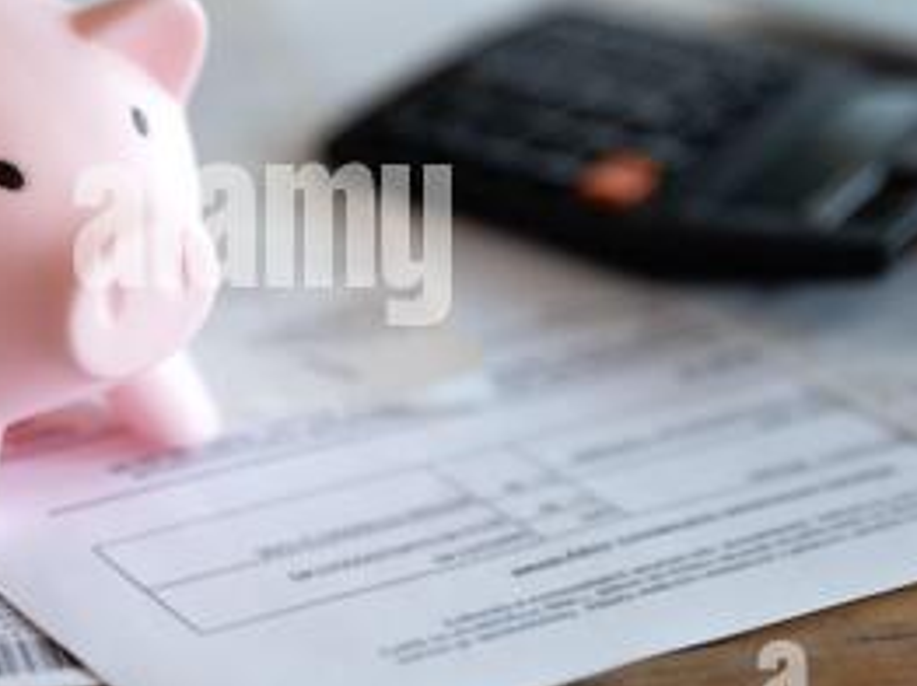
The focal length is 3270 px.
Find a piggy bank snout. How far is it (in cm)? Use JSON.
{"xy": [141, 299], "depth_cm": 64.4}
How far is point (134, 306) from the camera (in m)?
0.644
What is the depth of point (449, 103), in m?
0.858
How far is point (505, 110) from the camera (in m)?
0.850
